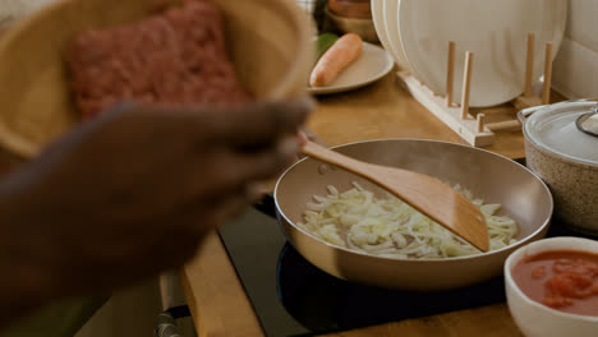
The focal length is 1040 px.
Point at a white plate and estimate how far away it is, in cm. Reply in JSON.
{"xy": [360, 70], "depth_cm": 156.0}
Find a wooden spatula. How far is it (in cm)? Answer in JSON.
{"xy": [417, 194], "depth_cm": 106.0}
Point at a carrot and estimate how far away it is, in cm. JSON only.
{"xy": [336, 60], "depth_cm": 151.4}
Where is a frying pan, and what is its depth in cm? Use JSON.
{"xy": [429, 162], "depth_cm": 121.7}
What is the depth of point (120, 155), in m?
0.726
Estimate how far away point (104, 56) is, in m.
0.835
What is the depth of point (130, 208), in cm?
72.7
